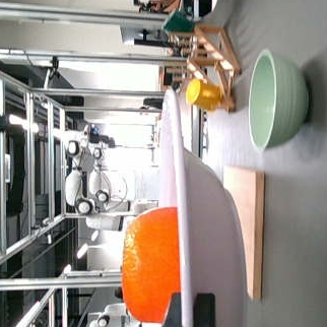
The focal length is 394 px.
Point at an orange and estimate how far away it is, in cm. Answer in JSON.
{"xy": [148, 263], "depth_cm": 19.1}
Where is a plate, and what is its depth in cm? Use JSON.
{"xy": [213, 231], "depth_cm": 17.3}
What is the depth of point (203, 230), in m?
0.17
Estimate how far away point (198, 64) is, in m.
1.13
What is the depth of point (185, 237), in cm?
15.4
